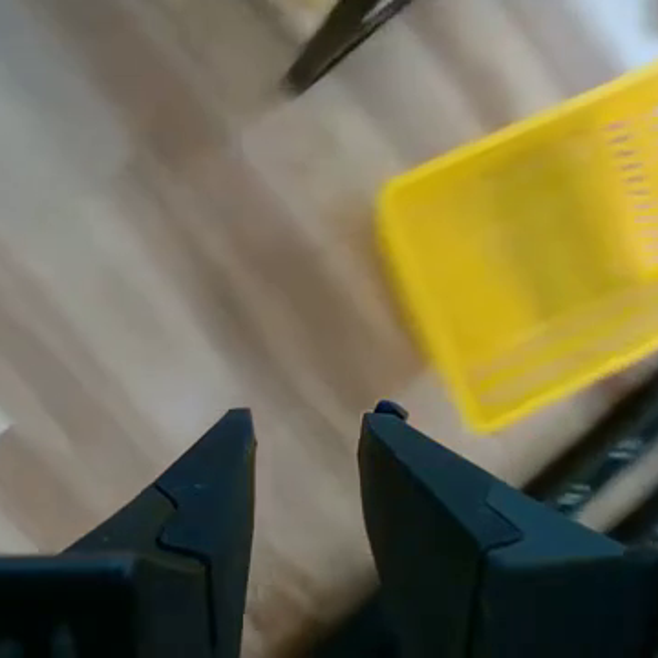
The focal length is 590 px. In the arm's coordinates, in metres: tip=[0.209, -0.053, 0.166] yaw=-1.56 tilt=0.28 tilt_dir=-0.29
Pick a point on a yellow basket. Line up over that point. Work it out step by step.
Yellow basket: pixel (574, 249)
Spot straight below the gripper: (241, 333)
Gap right in the picture ~ 0.179 m
Gap up in the picture ~ 0.045 m
Picture right, in the arm's axes = (cos(yaw), sin(yaw)) = (cos(-1.56), sin(-1.56)) = (0.011, -1.000)
Picture up, in the arm's axes = (-sin(yaw), cos(yaw)) = (1.000, 0.011)
Move = gap right * picture right + gap up * picture up = 0.179 * (0.011, -1.000) + 0.045 * (1.000, 0.011) = (0.047, -0.179) m
Target = tip + move = (0.209, -0.053) + (0.047, -0.179) = (0.256, -0.232) m
Distance to move = sqrt(0.047**2 + (-0.179)**2) = 0.185 m
Lined up before the move (within 0.02 m)? 0.185 >= 0.02, so no
